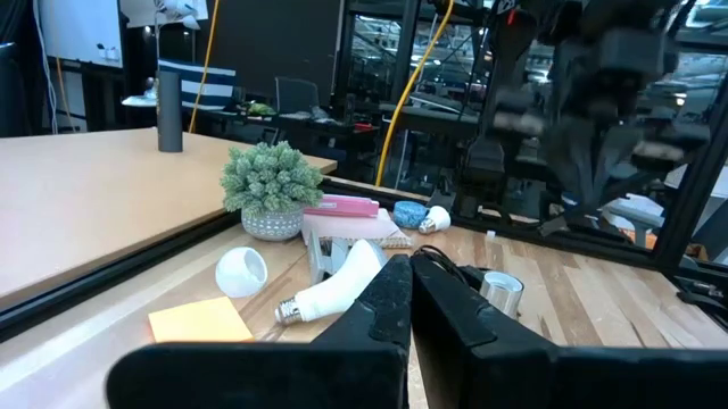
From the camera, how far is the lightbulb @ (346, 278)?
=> About 39.8 centimetres.
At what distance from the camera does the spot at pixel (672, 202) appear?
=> Depth: 64.4 centimetres.
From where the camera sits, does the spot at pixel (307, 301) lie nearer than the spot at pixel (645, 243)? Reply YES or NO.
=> YES
